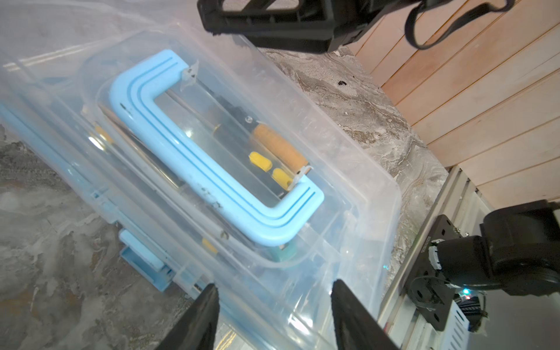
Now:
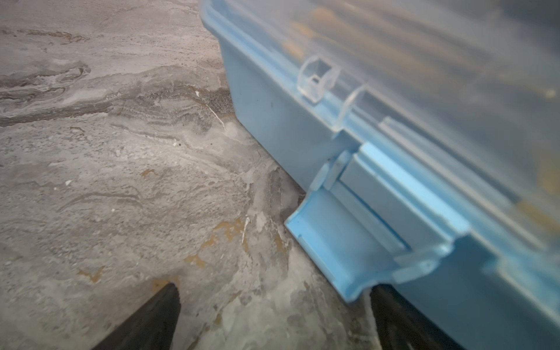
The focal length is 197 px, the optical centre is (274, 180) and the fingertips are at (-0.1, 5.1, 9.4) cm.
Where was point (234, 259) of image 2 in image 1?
[22, 328]
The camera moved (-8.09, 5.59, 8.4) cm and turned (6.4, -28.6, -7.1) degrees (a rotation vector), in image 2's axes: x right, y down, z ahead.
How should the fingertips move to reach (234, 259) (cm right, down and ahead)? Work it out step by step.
In image 1: (22, 328)
Lens distortion: small
Corrected for the turn = (22, 328) rotated by (-6.4, 28.6, 7.1) degrees = (170, 285)
Parallax in x = 170 - 234 = -64 px
Pixels from centre = 170 - 274 = -104 px
Depth = (focal length · move right - pixels from centre · move ahead) / parallax = (197 · (-8.09) - (-104) · 8.4) / (-64) = (-1593.73 - (-873.6)) / (-64) = -720.13 / (-64) = 11.3 cm
Right of the camera ≈ -2.3 cm
Down from the camera ≈ 4.2 cm
From the fingertips = (right, down, depth) - fingertips = (-2.3, 4.2, 11.3) - (-0.1, 5.1, 9.4) = (-2.2, -0.9, 1.9) cm
Between the fingers? no
